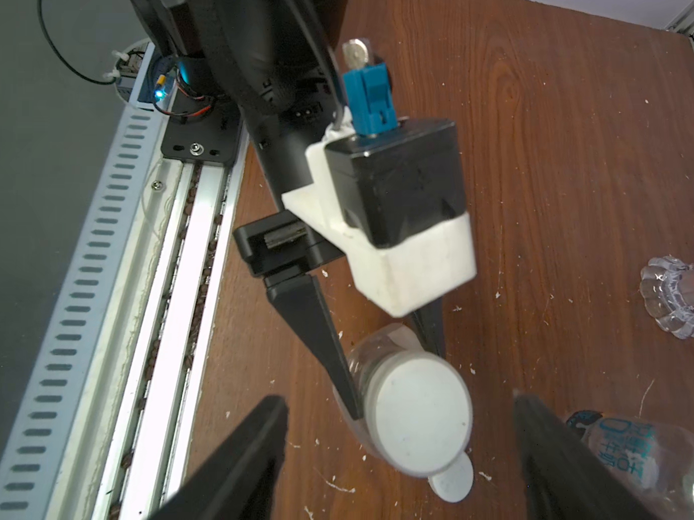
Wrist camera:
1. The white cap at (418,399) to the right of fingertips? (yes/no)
yes
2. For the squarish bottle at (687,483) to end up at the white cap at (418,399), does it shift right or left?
left
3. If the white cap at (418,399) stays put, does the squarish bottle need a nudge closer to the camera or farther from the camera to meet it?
closer
